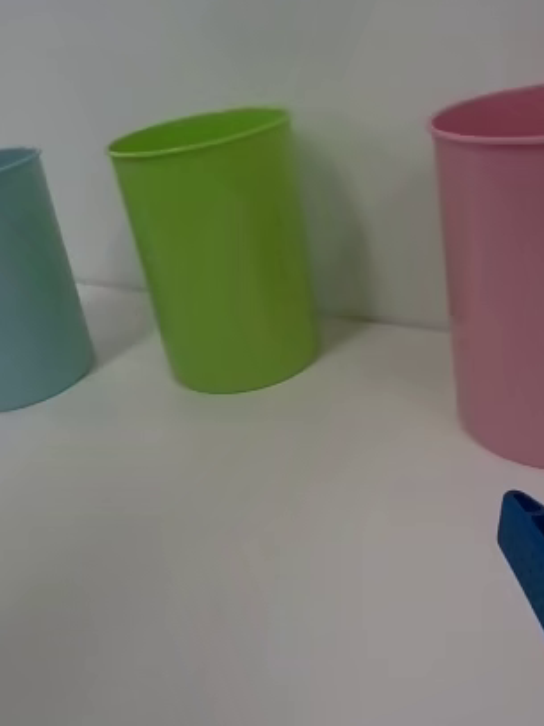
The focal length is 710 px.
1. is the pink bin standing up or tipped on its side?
It's standing upright.
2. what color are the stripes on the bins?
no stripes, they're plain solid colors
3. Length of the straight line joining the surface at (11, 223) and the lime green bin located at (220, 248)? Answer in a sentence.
The distance is about 7.6 inches.
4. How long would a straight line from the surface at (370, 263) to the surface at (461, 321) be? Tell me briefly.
8.1 inches
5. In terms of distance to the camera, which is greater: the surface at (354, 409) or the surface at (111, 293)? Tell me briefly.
The surface at (111, 293).
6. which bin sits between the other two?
the lime green one
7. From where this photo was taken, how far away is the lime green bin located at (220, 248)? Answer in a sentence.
It's 21.3 inches away.
